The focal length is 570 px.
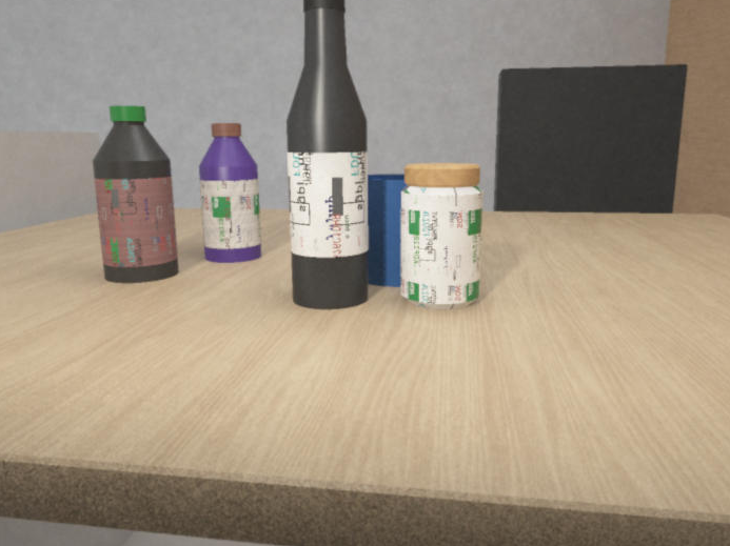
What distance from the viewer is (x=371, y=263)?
49.3 centimetres

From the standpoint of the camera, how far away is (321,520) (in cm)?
21.7

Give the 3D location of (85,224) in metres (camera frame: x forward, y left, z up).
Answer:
(0.871, 0.425, 0.074)

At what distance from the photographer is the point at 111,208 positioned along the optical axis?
1.630 feet

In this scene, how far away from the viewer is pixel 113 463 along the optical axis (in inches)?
8.97

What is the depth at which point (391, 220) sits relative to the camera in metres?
0.477

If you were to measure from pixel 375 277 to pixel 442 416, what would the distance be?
24.0 cm

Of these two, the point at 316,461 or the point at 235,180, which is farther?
the point at 235,180

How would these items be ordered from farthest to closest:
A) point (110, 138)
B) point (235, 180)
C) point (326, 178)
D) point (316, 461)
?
point (235, 180) → point (110, 138) → point (326, 178) → point (316, 461)

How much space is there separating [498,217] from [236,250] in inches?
18.90

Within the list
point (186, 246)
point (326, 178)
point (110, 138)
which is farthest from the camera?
point (186, 246)

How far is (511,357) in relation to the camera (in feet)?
1.089

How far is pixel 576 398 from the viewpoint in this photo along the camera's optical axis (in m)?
0.279

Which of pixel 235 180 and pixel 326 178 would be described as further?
pixel 235 180

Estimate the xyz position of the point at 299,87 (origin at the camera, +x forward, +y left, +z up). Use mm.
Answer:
(408, 47, 133)

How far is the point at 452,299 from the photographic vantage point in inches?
16.42

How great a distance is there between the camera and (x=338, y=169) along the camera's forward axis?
15.93 inches

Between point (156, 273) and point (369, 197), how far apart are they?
8.09 inches

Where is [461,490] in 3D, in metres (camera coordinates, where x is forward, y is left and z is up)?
(0.208, -0.035, -0.078)

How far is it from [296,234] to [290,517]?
0.240m

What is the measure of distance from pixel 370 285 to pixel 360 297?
59 mm

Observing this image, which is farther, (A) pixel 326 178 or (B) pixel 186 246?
(B) pixel 186 246

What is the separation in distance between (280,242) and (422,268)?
327 mm
